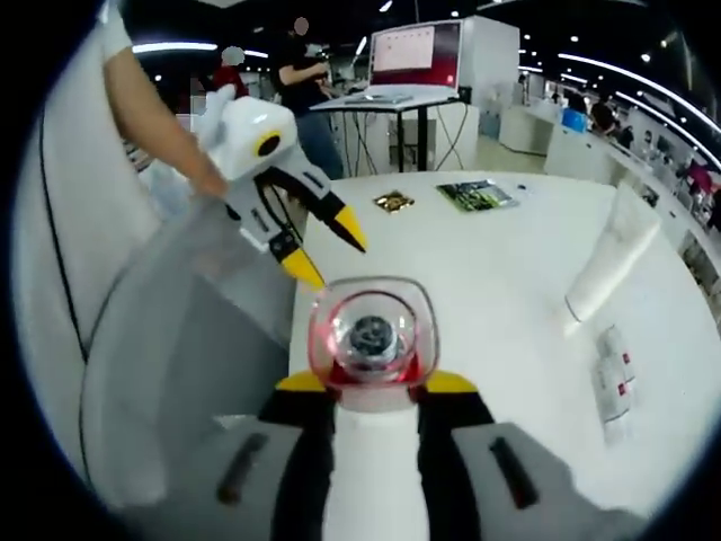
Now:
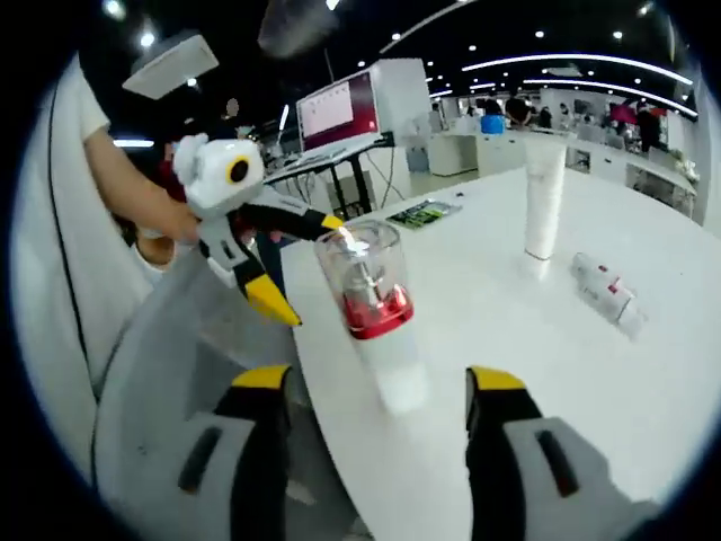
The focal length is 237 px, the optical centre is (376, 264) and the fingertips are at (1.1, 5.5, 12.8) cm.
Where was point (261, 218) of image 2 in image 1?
[287, 185]
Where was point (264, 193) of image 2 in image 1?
[293, 159]
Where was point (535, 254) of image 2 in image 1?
[573, 308]
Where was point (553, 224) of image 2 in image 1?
[606, 291]
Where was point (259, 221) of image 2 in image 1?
[285, 186]
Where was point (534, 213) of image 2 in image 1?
[595, 266]
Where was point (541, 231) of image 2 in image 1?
[591, 288]
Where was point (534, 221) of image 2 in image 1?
[590, 274]
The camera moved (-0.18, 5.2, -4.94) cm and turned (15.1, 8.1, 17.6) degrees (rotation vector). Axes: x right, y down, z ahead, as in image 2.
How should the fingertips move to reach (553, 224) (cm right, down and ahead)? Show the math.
In image 1: (606, 291)
Lens distortion: too large to triangulate
Estimated depth ≈ 23.2 cm
Right of the camera ≈ 22.2 cm
Down from the camera ≈ -4.9 cm
From the fingertips = (right, down, depth) − fingertips = (22.2, -4.9, 23.2) − (1.1, 5.5, 12.8) = (21.1, -10.4, 10.4) cm
Between the fingers? no
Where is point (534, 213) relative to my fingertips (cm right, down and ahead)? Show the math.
In image 1: (595, 266)
Lens distortion: too large to triangulate
Estimated depth ≈ 24.6 cm
Right of the camera ≈ 20.0 cm
Down from the camera ≈ -6.4 cm
From the fingertips = (right, down, depth) − fingertips = (20.0, -6.4, 24.6) − (1.1, 5.5, 12.8) = (18.9, -11.9, 11.8) cm
Between the fingers? no
